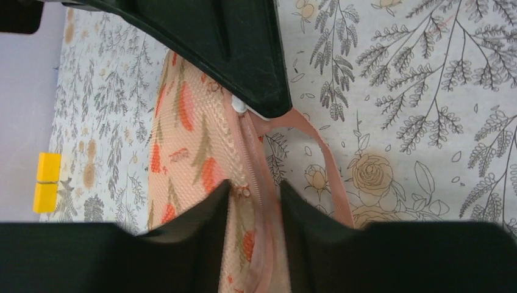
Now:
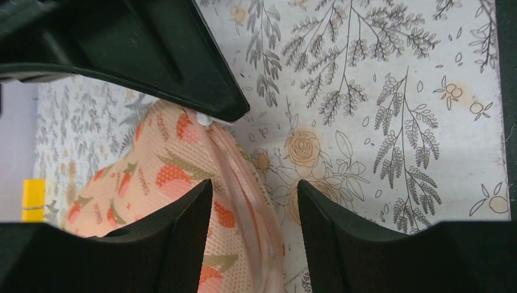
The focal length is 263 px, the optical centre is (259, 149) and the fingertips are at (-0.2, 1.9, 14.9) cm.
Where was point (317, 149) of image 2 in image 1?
[389, 177]
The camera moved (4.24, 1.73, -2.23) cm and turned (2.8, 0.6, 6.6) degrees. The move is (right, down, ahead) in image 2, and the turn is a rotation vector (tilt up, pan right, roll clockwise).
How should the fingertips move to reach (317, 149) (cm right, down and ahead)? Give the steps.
In image 1: (389, 177)
Lens distortion: small
With the camera's turn undone = (389, 177) rotated by (-2.8, -0.6, -6.6) degrees = (389, 175)
Shift in x = 389 − 317 = 72 px
Pixels from centre = 389 − 259 = 130 px
Depth = (focal length × move right − pixels from centre × move ahead) ÷ shift = (263 × 4.24 − 130 × (-2.23)) ÷ 72 = (1115.12 − (-289.9)) ÷ 72 = 1405.02 ÷ 72 = 19.5 cm
Right of the camera = (x − centre x) × depth ÷ focal length = (317 − 259) × 19.5 ÷ 263 = 4.3 cm
Down from the camera = (y − centre y) × depth ÷ focal length = (149 − 149) × 19.5 ÷ 263 = 0.0 cm
From the fingertips = (right, down, depth) − fingertips = (4.3, 0.0, 19.5) − (-0.2, 1.9, 14.9) = (4.5, -1.9, 4.6) cm
Between the fingers? no
